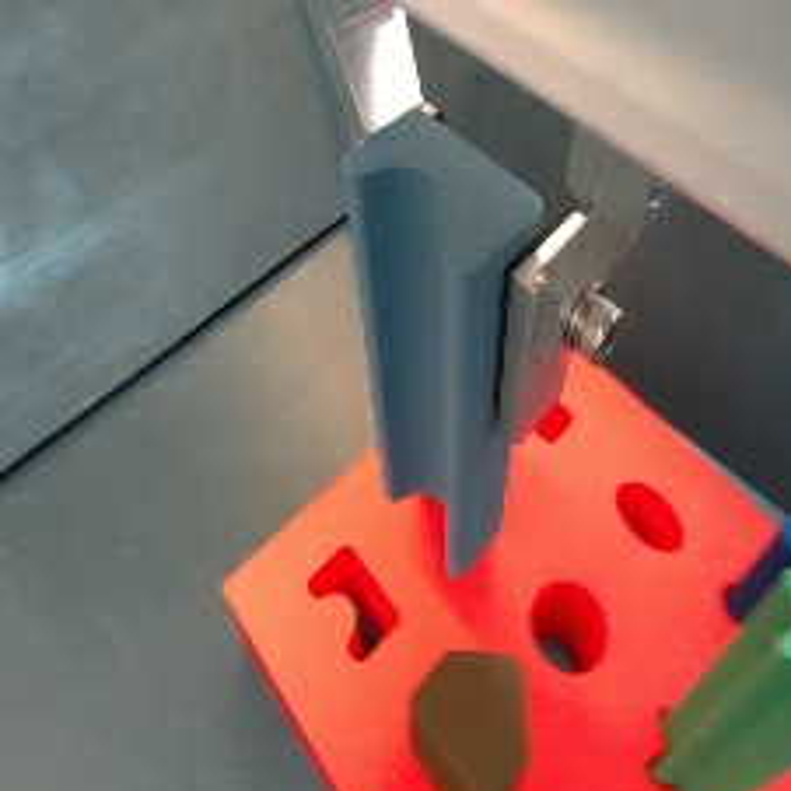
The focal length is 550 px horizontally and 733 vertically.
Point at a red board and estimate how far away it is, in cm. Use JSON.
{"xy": [621, 547], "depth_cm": 27.9}
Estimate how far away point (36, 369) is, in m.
0.346
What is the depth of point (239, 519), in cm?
33.4
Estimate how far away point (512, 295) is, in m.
0.113
